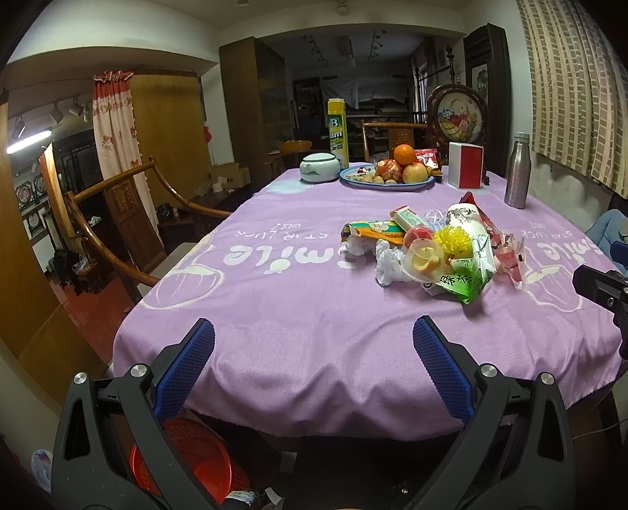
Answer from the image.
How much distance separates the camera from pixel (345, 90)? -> 450.3 centimetres
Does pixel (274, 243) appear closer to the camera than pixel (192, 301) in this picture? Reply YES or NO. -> NO
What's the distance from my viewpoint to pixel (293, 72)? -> 440.4 centimetres
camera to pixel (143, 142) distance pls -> 145.8 centimetres
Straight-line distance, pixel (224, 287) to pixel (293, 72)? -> 580.3 centimetres
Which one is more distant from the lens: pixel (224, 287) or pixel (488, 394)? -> pixel (224, 287)
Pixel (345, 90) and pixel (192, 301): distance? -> 564.5 centimetres
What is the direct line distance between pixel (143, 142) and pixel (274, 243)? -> 188.6 centimetres
